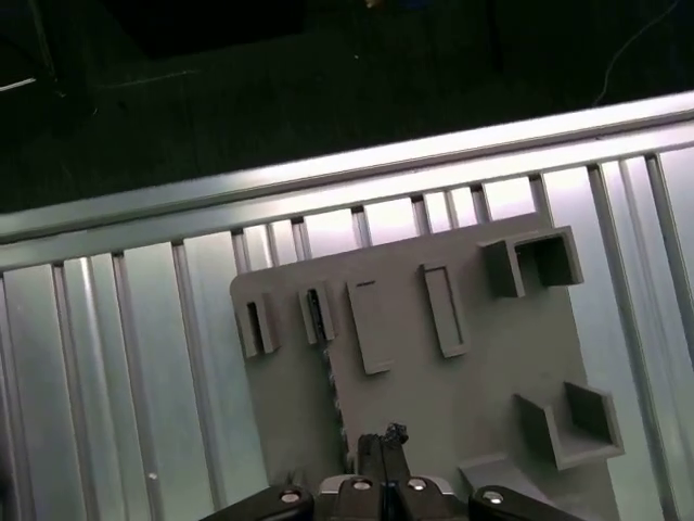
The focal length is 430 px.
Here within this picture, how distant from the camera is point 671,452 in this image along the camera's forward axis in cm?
27.4

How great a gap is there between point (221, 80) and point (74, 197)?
1.572 feet

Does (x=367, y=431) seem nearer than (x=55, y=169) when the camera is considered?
Yes

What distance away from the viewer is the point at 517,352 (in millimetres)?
268

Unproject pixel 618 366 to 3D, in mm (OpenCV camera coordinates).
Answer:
(176, 65, 275)

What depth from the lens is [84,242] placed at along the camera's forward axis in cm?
27.4

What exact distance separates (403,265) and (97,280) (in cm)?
19.6

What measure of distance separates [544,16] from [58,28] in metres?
1.277

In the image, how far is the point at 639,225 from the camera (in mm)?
281

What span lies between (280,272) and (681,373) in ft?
0.876

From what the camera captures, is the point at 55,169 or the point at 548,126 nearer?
the point at 548,126

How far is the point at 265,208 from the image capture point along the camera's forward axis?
0.910ft

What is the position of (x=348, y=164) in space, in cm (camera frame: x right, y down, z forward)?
(0.2, -6.6, 27.8)

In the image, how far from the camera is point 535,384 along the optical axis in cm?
26.7

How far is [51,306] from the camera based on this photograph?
27.1cm

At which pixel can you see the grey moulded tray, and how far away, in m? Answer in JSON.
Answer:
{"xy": [477, 379], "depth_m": 0.267}

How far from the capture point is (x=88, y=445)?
10.55 inches
